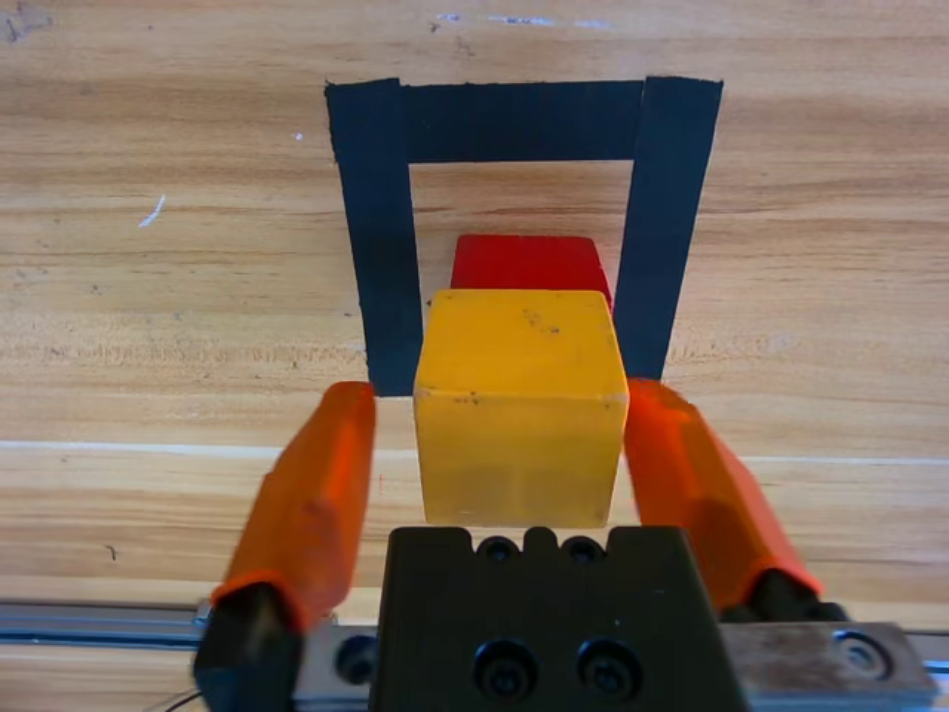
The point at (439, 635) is 0.127 metres above the work surface.
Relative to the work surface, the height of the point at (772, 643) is 0.122 metres.
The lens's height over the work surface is 0.165 metres.
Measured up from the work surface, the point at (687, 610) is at 0.122 metres.
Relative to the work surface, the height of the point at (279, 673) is 0.126 metres.
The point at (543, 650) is 0.128 metres above the work surface.
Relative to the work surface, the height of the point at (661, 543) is 0.111 metres.
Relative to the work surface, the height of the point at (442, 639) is 0.127 metres.
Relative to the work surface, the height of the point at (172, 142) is 0.000 metres.
